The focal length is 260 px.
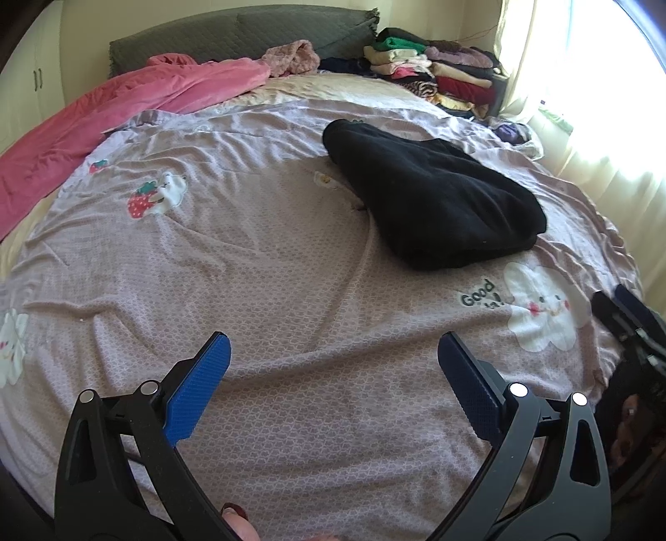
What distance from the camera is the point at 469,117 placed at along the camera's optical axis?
1.382m

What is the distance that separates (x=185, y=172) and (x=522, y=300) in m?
0.410

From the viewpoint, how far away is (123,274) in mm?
169

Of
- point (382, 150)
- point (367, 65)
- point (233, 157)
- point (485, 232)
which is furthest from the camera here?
point (367, 65)

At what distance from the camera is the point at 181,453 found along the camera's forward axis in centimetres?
9.6

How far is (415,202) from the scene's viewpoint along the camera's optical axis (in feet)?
0.608

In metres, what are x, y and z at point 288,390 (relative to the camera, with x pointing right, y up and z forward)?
(-0.025, -0.072, 0.133)

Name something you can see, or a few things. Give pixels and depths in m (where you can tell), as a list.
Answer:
- folded black garment [433,204]: 0.179 m
- pink blanket [125,108]
- lilac bedspread [250,271]: 0.191 m

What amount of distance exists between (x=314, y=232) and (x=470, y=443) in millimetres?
207

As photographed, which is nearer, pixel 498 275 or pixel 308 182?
pixel 498 275

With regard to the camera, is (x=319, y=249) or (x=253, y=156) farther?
(x=253, y=156)

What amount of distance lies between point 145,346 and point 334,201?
8.66 inches

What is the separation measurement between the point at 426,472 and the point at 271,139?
0.441m

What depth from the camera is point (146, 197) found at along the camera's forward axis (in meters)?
0.247

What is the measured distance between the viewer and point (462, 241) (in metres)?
0.171

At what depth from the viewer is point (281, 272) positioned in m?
0.193

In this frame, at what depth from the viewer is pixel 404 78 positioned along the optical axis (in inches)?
50.47

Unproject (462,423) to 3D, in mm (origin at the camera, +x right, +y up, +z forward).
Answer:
(81, -98, 122)
